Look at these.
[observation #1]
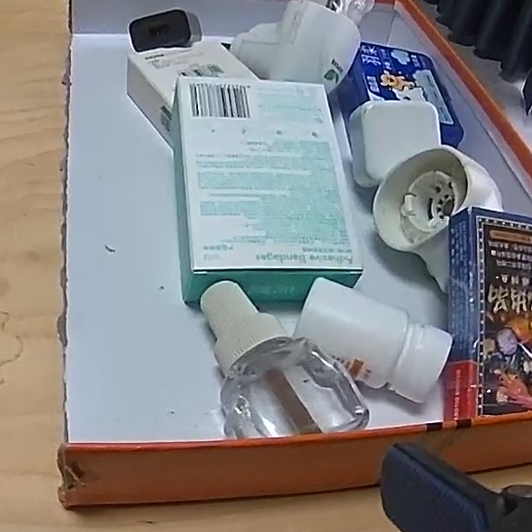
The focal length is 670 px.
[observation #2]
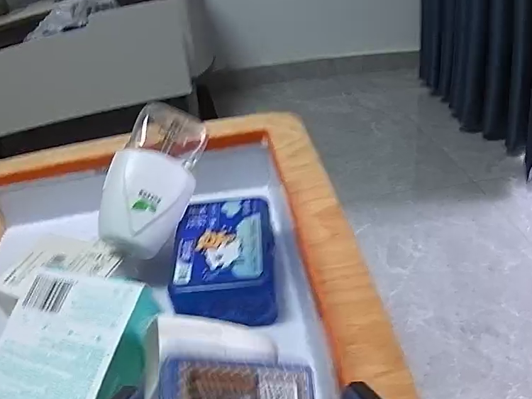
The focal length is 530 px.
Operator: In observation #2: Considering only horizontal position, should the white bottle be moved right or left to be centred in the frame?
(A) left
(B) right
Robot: (B) right
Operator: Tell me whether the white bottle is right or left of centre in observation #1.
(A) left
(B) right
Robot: (B) right
